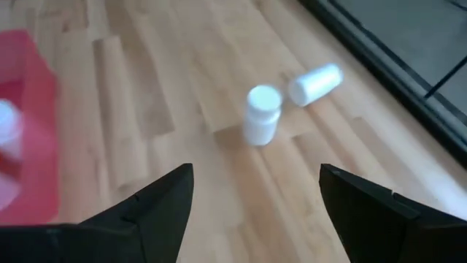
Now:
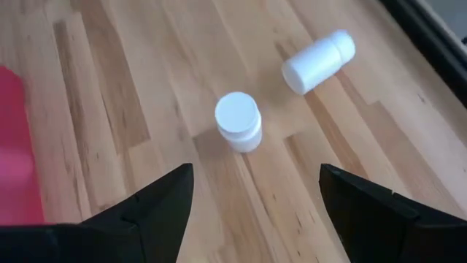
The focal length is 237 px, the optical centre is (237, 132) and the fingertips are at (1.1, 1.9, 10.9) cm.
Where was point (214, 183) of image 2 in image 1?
[232, 170]
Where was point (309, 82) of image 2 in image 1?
[309, 96]
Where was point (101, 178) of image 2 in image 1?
[124, 161]
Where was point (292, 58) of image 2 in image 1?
[297, 77]
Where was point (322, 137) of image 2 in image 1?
[321, 138]
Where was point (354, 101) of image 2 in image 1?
[343, 114]
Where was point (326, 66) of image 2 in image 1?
[322, 86]
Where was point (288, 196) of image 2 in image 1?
[298, 182]
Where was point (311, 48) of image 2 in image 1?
[311, 72]
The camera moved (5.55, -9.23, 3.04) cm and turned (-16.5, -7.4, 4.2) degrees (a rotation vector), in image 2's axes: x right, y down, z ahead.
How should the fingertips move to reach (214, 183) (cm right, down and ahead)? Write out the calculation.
Same point in image 1: (232, 170)
Lens distortion: small
Corrected for the turn = (232, 170) rotated by (16.5, 7.4, -4.2) degrees = (263, 100)
Disparity in y = 100 - 183 = -83 px
Pixels from centre = 100 - 132 = -32 px
Depth = (focal length * move down - pixels from centre * move ahead) / disparity = (237 * (-9.23) - (-32) * 3.04) / (-83) = (-2187.51 - (-97.28)) / (-83) = -2090.23 / (-83) = 25.2 cm
Right of the camera = (x - centre x) * depth / focal length = (214 - 237) * 25.2 / 237 = -2.4 cm
Down from the camera = (y - centre y) * depth / focal length = (183 - 132) * 25.2 / 237 = 5.4 cm
Offset = (right, down, depth) - fingertips = (-2.4, 5.4, 25.2) - (1.1, 1.9, 10.9) = (-3.5, 3.5, 14.3) cm
Is that point where the fingertips would close? no
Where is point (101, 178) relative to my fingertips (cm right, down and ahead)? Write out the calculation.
Same point in image 1: (124, 161)
Lens distortion: small
Corrected for the turn = (124, 161) rotated by (16.5, 7.4, -4.2) degrees = (159, 99)
Disparity in y = 99 - 178 = -79 px
Pixels from centre = 99 - 132 = -33 px
Depth = (focal length * move down - pixels from centre * move ahead) / disparity = (237 * (-9.23) - (-33) * 3.04) / (-79) = (-2187.51 - (-100.32)) / (-79) = -2087.19 / (-79) = 26.4 cm
Right of the camera: about -15.3 cm
Down from the camera: about 5.2 cm
Offset = (right, down, depth) - fingertips = (-15.3, 5.2, 26.4) - (1.1, 1.9, 10.9) = (-16.4, 3.3, 15.5) cm
Is that point where the fingertips would close? no
